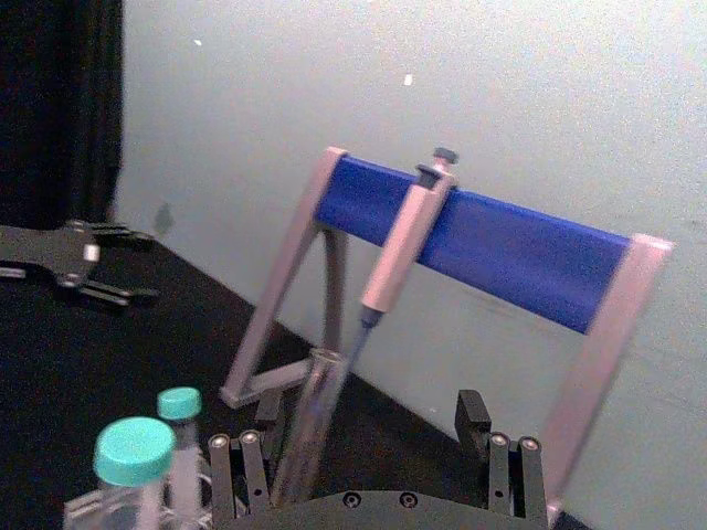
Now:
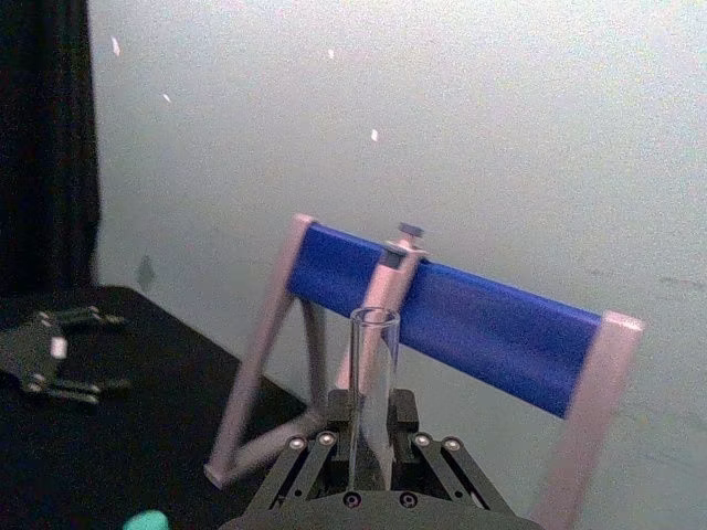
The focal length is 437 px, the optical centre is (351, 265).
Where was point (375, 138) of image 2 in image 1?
[408, 83]
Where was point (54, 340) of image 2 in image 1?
[87, 246]
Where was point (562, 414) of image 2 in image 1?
[582, 330]
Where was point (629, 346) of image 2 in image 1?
[656, 263]
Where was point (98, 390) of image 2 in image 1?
[128, 295]
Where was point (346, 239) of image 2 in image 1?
[377, 169]
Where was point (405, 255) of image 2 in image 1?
[441, 177]
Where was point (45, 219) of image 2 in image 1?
[67, 160]
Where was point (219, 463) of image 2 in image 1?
[234, 386]
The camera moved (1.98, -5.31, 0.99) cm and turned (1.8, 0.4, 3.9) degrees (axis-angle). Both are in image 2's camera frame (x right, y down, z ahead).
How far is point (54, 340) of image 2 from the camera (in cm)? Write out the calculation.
Match in image 1: (87, 246)
Lens distortion: small
Without the rotation = (87, 246) rotated by (-1.8, -0.4, -3.9) degrees = (83, 278)
Disparity in y = 278 - 340 = -62 px
Pixels from centre = 278 - 265 = 13 px
Depth = (focal length · move down - pixels from centre · move ahead) / disparity = (437 · (-5.31) - 13 · 0.99) / (-62) = (-2320.47 - 12.87) / (-62) = -2333.34 / (-62) = 37.6 cm
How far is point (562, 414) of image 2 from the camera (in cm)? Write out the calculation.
Match in image 1: (582, 330)
Lens distortion: small
Without the rotation = (582, 330) rotated by (-1.8, -0.4, -3.9) degrees = (584, 328)
Disparity in y = 328 - 414 = -86 px
Pixels from centre = 328 - 265 = 63 px
Depth = (focal length · move down - pixels from centre · move ahead) / disparity = (437 · (-5.31) - 63 · 0.99) / (-86) = (-2320.47 - 62.37) / (-86) = -2382.84 / (-86) = 27.7 cm
